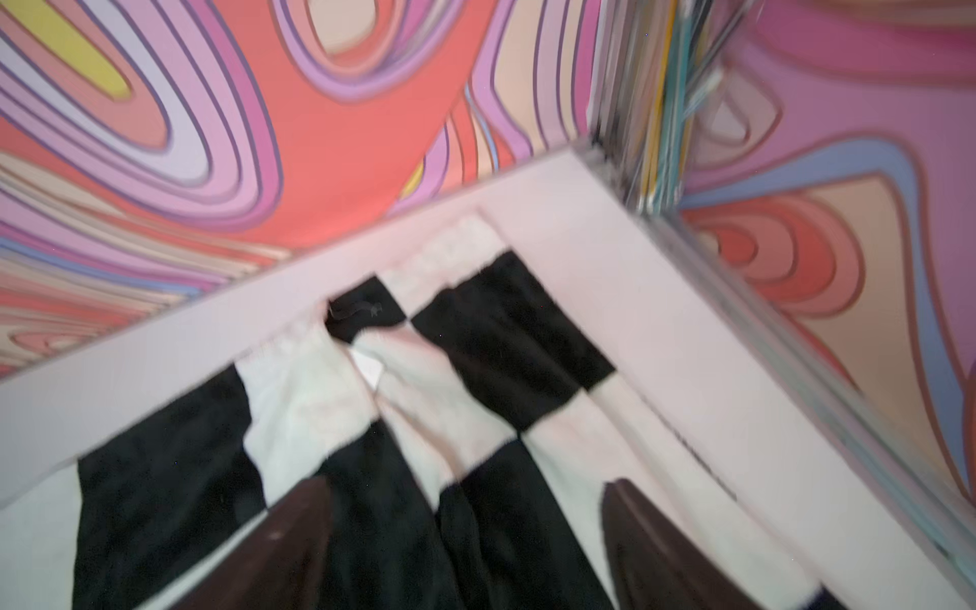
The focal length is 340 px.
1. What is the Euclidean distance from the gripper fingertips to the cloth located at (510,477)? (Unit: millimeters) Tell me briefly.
Measured from the fingertips, the cloth located at (510,477) is 163 mm away.
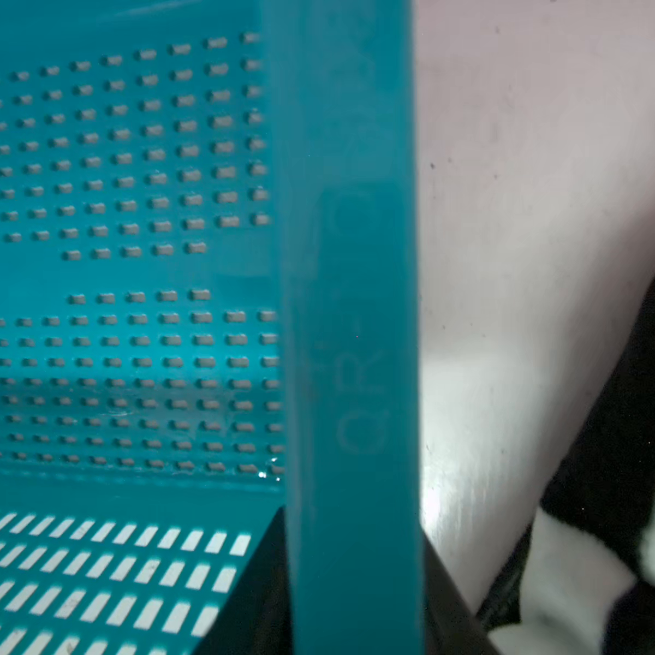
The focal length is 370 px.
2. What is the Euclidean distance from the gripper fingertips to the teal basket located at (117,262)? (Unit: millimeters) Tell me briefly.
Measured from the fingertips, the teal basket located at (117,262) is 120 mm away.
